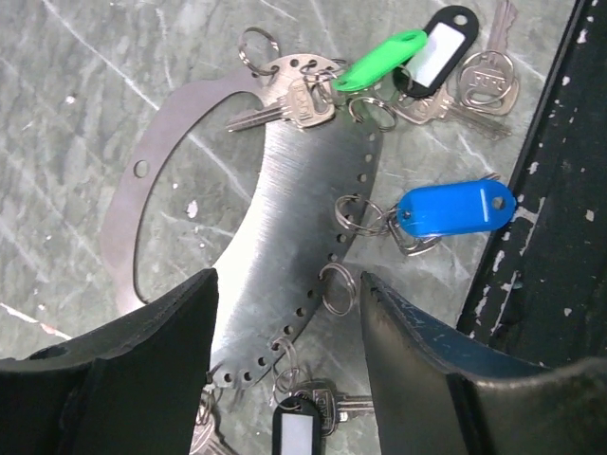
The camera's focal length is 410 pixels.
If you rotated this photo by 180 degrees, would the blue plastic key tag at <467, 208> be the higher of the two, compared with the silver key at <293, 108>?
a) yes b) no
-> a)
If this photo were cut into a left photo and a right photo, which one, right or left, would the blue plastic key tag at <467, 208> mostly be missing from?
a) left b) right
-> a)
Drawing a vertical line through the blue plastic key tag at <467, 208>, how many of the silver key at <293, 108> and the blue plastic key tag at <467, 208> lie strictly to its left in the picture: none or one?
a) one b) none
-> a)
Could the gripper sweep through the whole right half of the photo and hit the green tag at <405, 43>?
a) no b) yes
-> b)
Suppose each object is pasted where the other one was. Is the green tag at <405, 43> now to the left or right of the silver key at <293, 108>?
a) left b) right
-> a)
